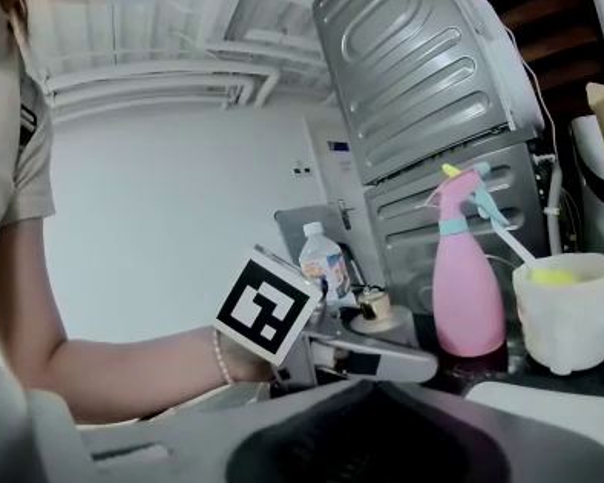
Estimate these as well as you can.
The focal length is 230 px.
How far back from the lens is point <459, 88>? Around 40.3 centimeters.
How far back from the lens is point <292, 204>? Around 222.1 centimeters.
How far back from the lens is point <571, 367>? Around 8.6 centimeters.
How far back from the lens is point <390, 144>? Around 60.6 centimeters.
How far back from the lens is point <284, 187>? Around 222.3 centimeters.
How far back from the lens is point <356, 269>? Around 213.5 centimeters.
